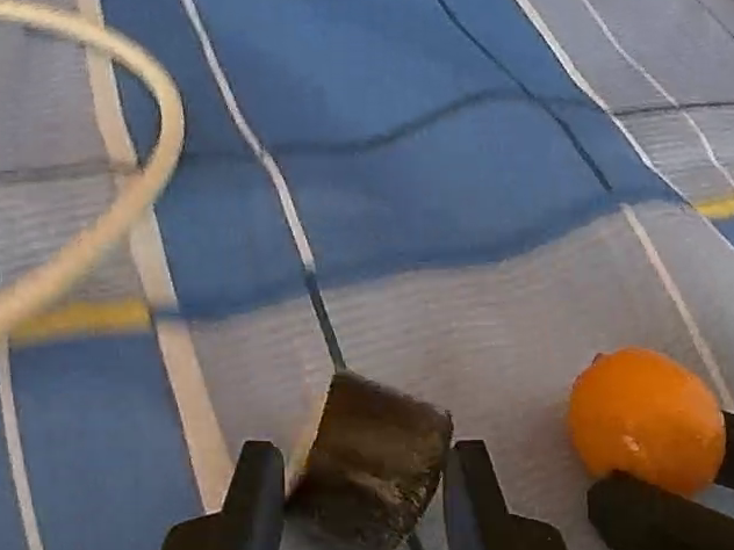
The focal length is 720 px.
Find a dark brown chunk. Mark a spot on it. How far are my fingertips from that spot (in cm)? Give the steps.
Where the fingertips would meet: at (358, 459), depth ≈ 13.1 cm
Dark brown chunk: at (373, 464), depth ≈ 11.8 cm
Forward = object depth − fingertip depth = 11.8 − 13.1 = -1.3 cm
Right of the fingertips ≈ 0.2 cm
Down from the fingertips ≈ -0.2 cm
Straight-line distance = √(forward² + right² + down²) = √((-1.3)² + 0.2² + (-0.2)²) = 1.3 cm
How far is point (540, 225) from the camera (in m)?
0.191
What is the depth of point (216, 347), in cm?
15.9
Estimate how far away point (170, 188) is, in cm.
18.1
